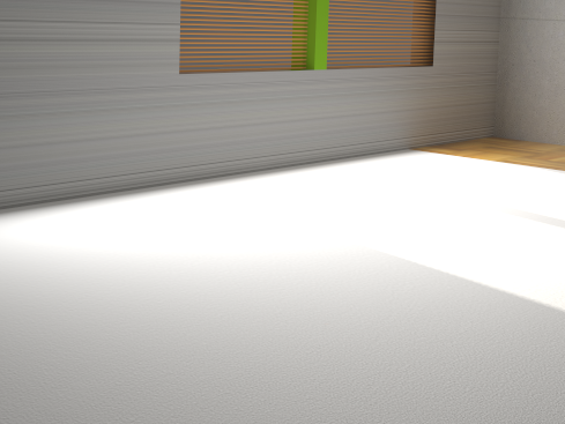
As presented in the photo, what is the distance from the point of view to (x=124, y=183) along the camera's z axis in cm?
601

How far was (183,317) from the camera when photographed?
368 cm

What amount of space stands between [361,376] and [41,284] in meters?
1.50

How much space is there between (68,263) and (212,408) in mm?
1684

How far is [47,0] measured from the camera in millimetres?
5425

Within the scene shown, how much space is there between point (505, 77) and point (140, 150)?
4184 millimetres

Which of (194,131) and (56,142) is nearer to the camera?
(56,142)

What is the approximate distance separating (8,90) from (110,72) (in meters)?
0.65

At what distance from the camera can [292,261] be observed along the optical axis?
14.7 feet

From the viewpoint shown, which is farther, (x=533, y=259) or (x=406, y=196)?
(x=406, y=196)

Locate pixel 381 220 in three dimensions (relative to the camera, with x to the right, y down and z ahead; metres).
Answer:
(0.53, 0.04, 5.40)

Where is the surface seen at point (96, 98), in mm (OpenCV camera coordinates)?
(-1020, -630, 5768)

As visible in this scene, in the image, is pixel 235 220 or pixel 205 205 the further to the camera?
pixel 205 205

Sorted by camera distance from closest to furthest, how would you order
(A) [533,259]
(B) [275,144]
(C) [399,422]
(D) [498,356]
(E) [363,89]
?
1. (C) [399,422]
2. (D) [498,356]
3. (A) [533,259]
4. (B) [275,144]
5. (E) [363,89]

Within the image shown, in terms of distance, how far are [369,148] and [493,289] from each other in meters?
3.75

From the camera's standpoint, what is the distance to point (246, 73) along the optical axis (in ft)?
21.7

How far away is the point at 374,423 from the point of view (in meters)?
2.78

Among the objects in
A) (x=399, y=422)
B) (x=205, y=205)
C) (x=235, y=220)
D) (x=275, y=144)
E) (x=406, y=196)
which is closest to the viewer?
(x=399, y=422)

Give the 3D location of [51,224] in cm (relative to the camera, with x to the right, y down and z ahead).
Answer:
(-110, 5, 511)

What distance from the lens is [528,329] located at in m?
3.59

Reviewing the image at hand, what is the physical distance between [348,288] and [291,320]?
0.49 meters

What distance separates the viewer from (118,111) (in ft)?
19.3

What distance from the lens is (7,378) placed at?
10.1 feet
